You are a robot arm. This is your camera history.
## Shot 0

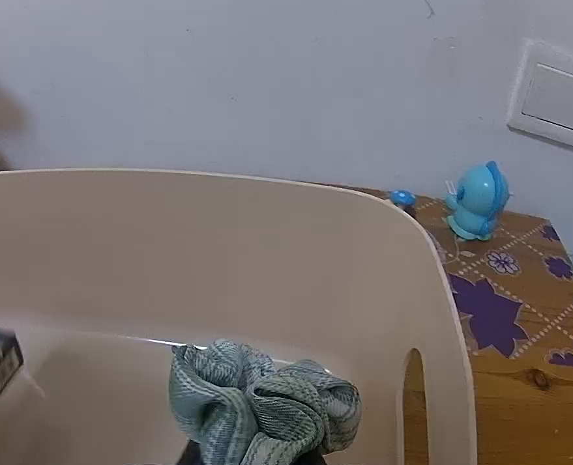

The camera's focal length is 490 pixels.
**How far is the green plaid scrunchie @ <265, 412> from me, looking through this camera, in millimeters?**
118 millimetres

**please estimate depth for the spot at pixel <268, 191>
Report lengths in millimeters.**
236 millimetres

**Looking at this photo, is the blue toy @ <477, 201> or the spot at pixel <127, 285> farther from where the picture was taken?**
The blue toy @ <477, 201>

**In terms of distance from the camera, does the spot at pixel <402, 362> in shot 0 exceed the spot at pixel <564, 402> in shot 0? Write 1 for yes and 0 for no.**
0

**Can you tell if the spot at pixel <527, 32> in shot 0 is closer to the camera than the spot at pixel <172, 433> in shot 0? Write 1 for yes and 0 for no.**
0

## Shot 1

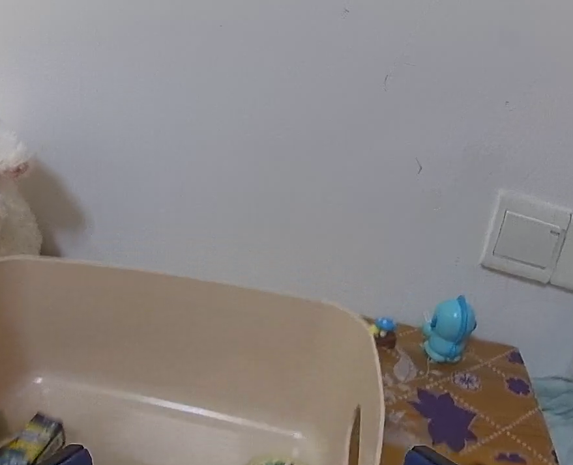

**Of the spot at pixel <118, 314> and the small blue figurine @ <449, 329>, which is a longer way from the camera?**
The small blue figurine @ <449, 329>

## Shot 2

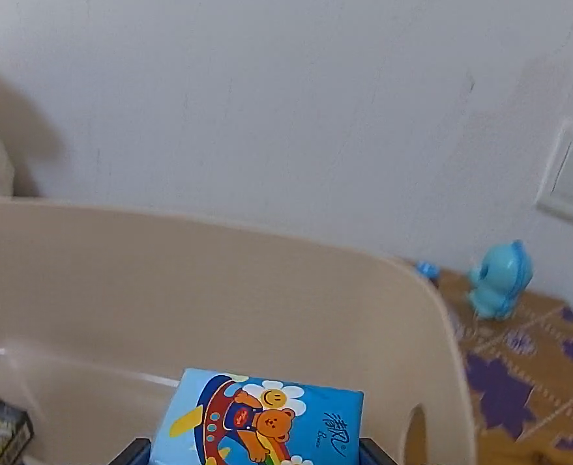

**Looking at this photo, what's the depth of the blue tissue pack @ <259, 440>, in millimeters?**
123 millimetres

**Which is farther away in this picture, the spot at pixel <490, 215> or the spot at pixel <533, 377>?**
The spot at pixel <490, 215>

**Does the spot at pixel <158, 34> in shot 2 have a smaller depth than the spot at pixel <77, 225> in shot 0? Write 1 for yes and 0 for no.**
0

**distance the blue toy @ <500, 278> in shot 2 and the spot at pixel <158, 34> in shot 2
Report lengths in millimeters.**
352 millimetres

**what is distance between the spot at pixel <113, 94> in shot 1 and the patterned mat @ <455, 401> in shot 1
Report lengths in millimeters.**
470 millimetres

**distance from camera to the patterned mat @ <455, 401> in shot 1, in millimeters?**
418 millimetres

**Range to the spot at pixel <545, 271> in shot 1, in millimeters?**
488 millimetres

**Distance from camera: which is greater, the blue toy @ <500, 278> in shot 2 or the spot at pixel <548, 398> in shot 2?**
The blue toy @ <500, 278> in shot 2

